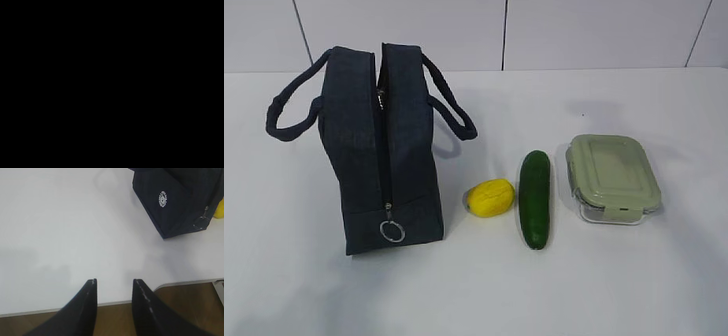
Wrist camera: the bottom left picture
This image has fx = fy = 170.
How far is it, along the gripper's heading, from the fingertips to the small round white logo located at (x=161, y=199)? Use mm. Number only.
274
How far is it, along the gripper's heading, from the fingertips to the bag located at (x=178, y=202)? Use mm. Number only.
229
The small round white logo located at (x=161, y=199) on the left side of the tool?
No
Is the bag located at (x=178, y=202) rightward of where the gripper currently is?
Yes
